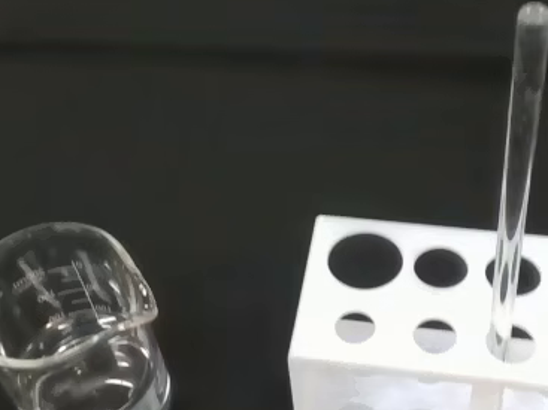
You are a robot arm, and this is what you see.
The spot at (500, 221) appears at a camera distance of 27.1 centimetres.
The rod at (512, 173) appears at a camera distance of 25.1 centimetres.
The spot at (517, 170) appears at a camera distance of 24.9 centimetres.
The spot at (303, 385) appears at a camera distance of 35.1 centimetres.
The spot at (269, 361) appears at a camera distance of 43.7 centimetres.
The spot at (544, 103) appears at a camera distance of 53.6 centimetres.
